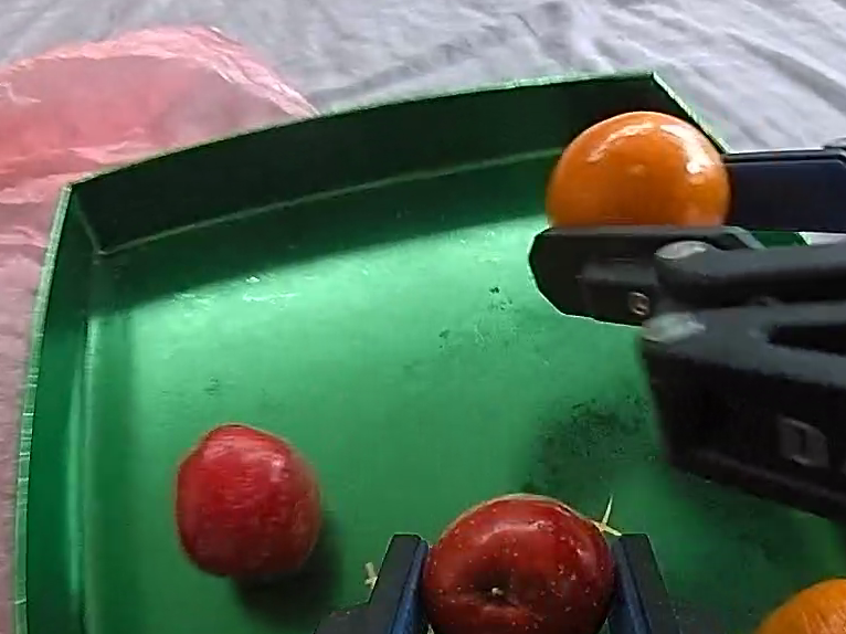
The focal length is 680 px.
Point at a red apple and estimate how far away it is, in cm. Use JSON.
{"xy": [518, 583], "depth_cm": 9.9}
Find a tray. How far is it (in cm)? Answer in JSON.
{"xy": [328, 285], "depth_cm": 20.5}
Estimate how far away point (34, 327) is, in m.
0.150
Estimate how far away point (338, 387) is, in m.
0.183
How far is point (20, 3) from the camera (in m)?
0.400
